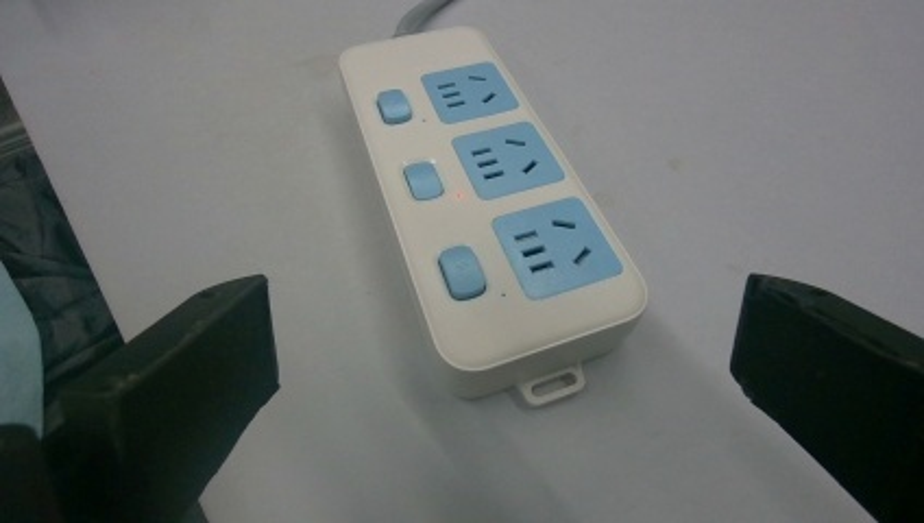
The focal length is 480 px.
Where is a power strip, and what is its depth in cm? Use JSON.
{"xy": [528, 284], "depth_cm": 14.7}
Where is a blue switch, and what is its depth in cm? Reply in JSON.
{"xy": [460, 266], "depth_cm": 15.0}
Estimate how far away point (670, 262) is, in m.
0.187
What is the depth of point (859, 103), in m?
0.243
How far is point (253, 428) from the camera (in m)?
0.150
